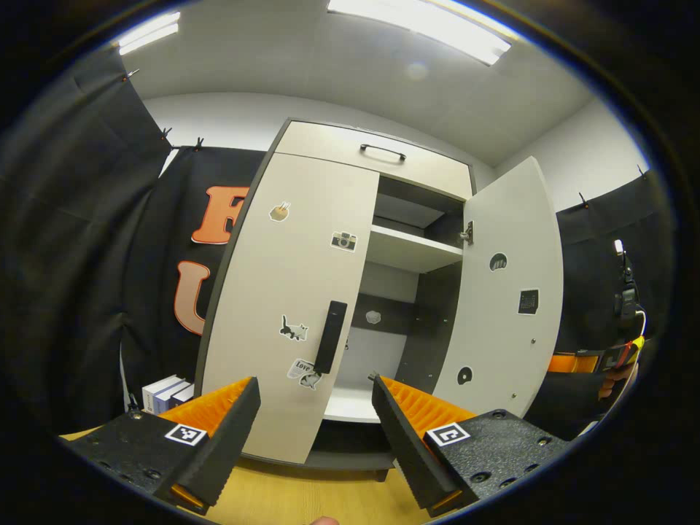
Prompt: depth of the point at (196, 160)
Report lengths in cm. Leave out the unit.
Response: 92.8

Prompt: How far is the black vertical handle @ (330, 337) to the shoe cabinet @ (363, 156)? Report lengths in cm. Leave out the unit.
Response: 48.1

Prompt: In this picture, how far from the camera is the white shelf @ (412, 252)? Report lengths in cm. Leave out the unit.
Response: 58.0

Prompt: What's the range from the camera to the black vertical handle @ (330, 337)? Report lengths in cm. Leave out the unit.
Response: 38.6

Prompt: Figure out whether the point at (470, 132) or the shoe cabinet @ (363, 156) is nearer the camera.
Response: shoe cabinet @ (363, 156)

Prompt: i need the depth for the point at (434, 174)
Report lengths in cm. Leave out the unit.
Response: 54.7

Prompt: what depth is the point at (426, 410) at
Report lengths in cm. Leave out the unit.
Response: 9.4

